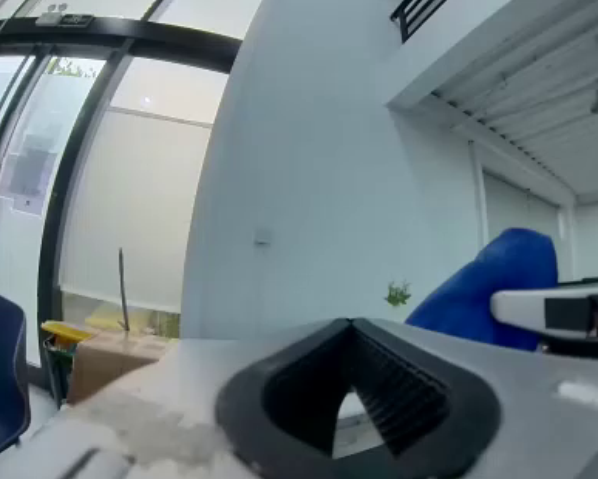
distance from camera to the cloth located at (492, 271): 0.15 m
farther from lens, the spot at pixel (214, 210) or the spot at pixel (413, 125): the spot at pixel (413, 125)
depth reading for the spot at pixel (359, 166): 1.43 m
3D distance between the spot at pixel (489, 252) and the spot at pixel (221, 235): 1.18 m
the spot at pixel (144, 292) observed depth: 1.37 m
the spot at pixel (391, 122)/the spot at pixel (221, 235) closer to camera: the spot at pixel (221, 235)
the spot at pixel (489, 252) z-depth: 0.16 m
